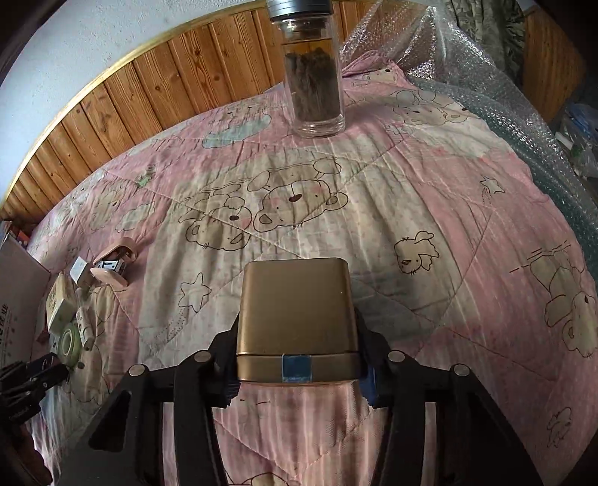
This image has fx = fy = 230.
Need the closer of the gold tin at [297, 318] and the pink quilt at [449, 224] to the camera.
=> the gold tin
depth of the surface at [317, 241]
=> 16.0 cm
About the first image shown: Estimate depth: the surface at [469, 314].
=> 10.8 cm
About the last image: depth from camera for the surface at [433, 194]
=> 16.5 cm
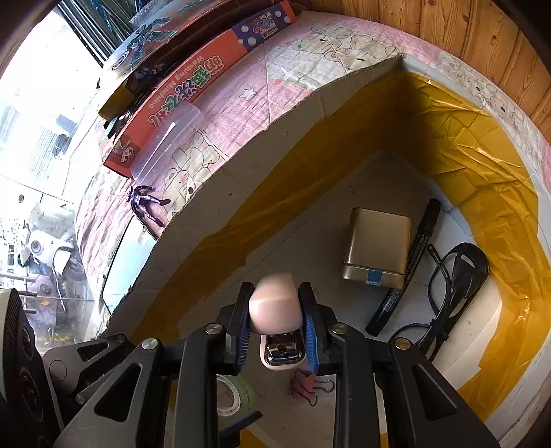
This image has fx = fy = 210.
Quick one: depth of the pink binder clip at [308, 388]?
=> 16.0 cm
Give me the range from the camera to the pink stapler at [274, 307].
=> 9.0 cm
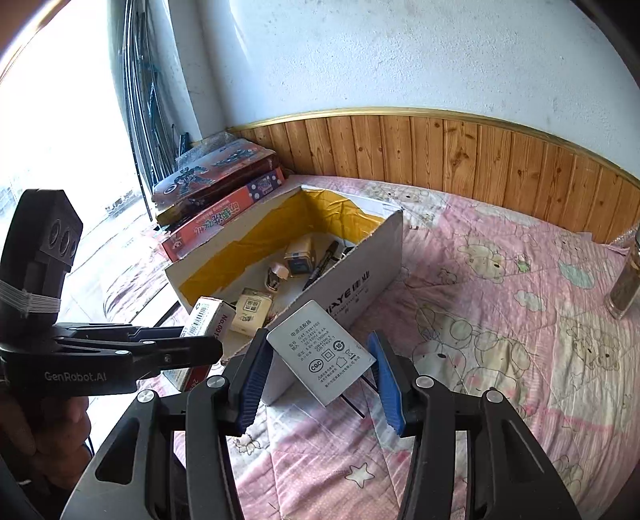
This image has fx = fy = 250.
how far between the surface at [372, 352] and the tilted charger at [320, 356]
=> 2.5 cm
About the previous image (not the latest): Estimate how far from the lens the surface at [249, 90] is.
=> 23.5 cm
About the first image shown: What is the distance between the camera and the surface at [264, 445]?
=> 8.9 cm
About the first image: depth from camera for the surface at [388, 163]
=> 19.5 cm
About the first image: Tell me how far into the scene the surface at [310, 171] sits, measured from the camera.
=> 20.7 cm
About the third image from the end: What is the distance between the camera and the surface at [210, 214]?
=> 20.0 cm
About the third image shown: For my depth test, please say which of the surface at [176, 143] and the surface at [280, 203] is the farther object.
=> the surface at [176, 143]
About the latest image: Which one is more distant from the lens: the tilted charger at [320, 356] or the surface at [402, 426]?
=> the tilted charger at [320, 356]
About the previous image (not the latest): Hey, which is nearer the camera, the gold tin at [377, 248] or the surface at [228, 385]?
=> the gold tin at [377, 248]
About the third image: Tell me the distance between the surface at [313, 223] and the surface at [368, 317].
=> 24.3 cm
